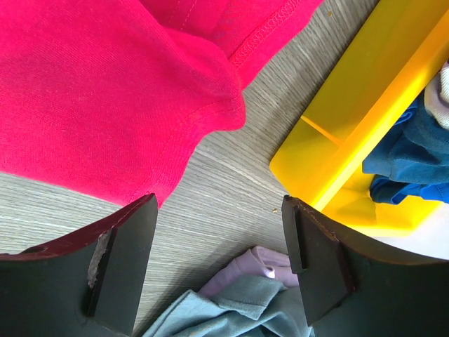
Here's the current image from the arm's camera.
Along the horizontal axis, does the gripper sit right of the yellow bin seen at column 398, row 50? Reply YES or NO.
NO
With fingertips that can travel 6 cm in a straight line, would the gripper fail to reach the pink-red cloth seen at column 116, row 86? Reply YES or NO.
YES
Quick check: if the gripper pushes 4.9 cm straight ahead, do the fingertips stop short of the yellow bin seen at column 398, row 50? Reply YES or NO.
YES
